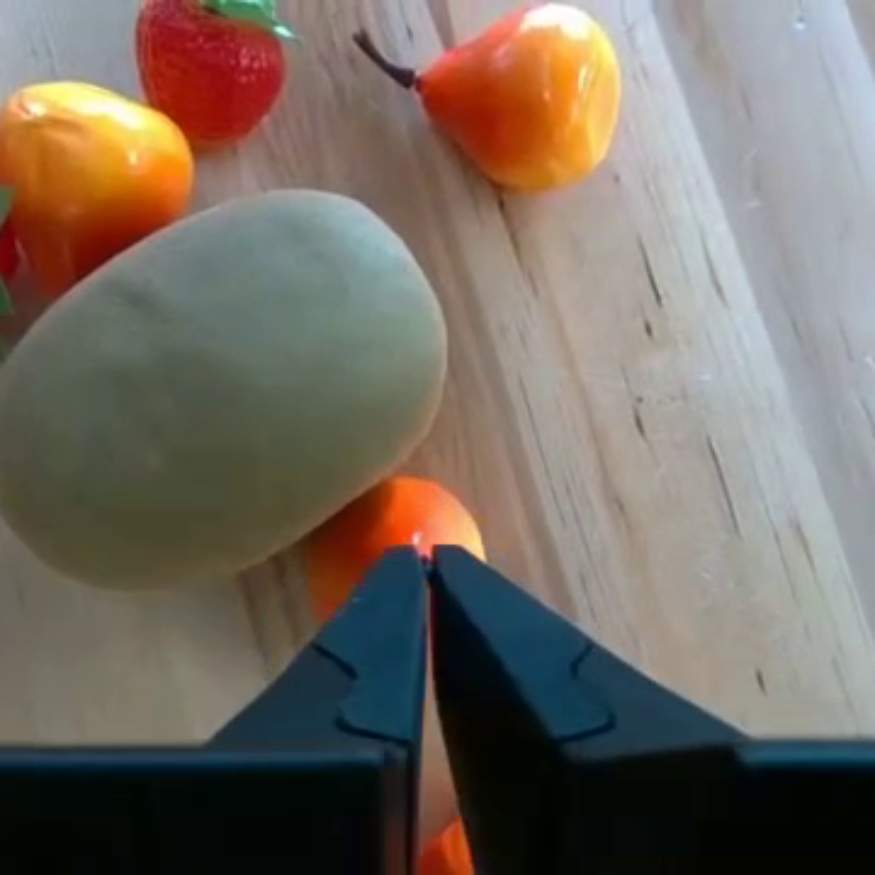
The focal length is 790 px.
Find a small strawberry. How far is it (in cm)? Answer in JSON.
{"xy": [207, 40], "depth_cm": 13.2}
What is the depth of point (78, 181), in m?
0.117
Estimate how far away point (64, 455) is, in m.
0.099
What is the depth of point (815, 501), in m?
0.156
